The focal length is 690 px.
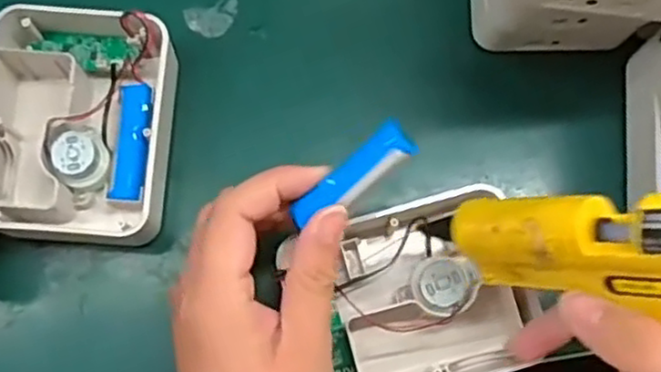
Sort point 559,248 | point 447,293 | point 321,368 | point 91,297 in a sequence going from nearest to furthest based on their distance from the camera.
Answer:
point 559,248 → point 321,368 → point 447,293 → point 91,297

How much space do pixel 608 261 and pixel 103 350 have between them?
0.277 m

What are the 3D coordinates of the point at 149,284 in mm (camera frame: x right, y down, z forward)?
(-106, 58, 400)

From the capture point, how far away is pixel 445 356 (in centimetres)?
38.9

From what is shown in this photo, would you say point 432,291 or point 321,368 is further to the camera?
point 432,291

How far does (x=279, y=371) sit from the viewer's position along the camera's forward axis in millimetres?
300

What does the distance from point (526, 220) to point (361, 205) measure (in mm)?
143

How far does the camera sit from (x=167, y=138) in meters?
0.410

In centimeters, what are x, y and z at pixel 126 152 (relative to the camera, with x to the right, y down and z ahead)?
(-11.4, -1.8, 38.5)

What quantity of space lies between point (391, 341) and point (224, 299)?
0.434ft

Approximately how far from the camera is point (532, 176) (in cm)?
41.6

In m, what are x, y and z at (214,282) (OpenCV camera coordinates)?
(-0.050, 0.042, 0.296)

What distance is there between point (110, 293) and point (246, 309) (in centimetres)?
13.6

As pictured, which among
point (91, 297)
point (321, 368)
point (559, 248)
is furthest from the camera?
point (91, 297)

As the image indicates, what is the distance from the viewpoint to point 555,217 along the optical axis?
0.935ft

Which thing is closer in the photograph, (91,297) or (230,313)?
(230,313)

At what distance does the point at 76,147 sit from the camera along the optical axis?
0.377 m

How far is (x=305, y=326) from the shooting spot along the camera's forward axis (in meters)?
0.307

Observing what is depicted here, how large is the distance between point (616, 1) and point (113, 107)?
0.879 ft

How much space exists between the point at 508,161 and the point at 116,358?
0.851ft

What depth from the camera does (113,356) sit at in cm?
39.1

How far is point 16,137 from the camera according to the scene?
407 millimetres
